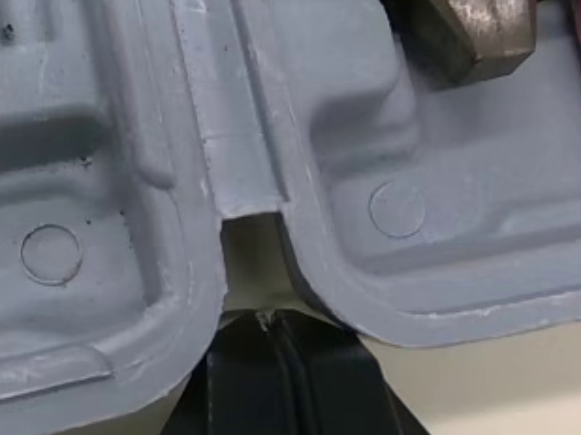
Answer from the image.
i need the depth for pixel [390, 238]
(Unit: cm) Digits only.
10.1
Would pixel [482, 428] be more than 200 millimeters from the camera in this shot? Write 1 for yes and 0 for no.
0
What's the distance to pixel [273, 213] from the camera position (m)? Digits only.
0.087
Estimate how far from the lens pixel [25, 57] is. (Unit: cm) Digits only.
8.8
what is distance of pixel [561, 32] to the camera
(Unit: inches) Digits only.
4.5
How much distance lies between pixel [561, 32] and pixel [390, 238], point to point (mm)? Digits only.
42
